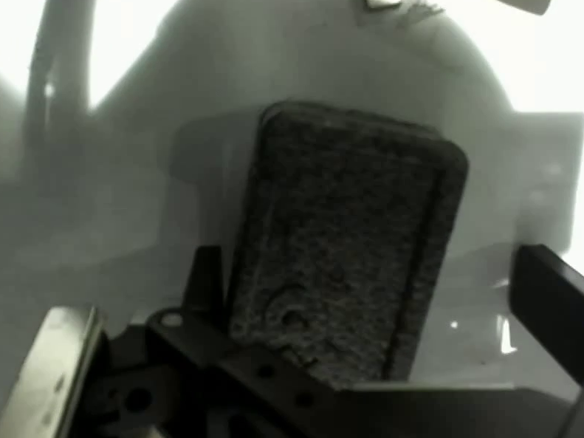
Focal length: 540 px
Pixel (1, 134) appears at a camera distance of 165 mm.
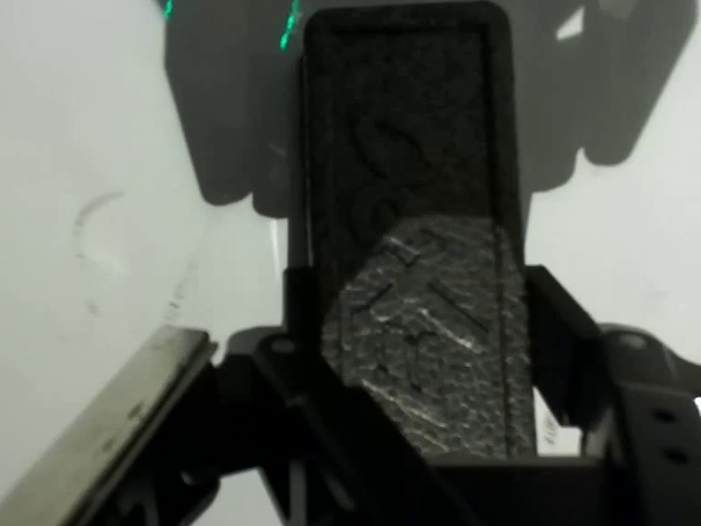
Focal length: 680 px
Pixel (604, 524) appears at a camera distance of 88 mm.
